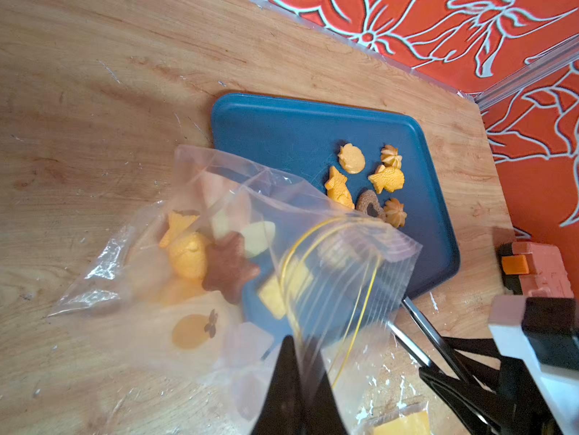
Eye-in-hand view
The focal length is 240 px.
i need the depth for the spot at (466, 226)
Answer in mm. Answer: 461 millimeters.
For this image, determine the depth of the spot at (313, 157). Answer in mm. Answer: 311 millimeters.
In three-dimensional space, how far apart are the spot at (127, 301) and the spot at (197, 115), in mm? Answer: 173 millimeters.
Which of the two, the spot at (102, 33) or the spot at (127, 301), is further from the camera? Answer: The spot at (102, 33).
